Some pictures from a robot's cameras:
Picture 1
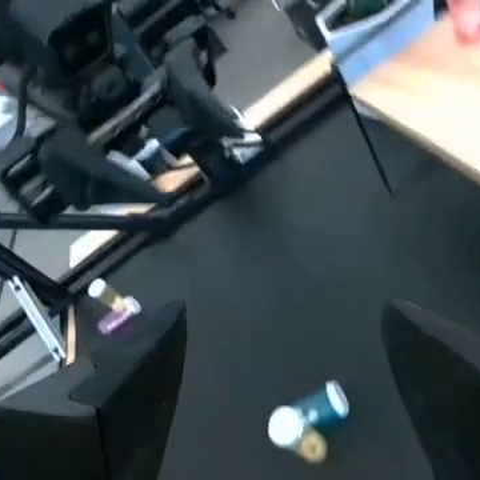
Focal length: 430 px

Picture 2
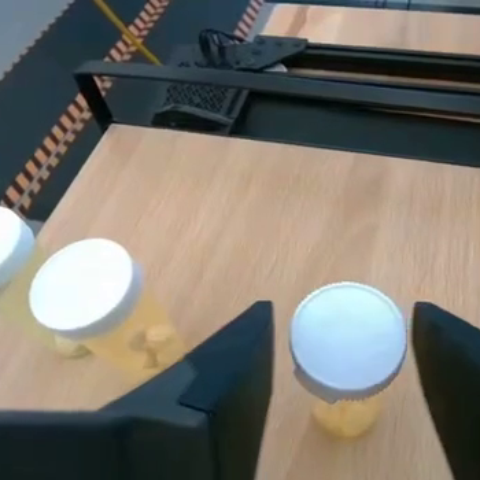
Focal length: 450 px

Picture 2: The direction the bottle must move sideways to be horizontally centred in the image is right.
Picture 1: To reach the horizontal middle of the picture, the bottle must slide left.
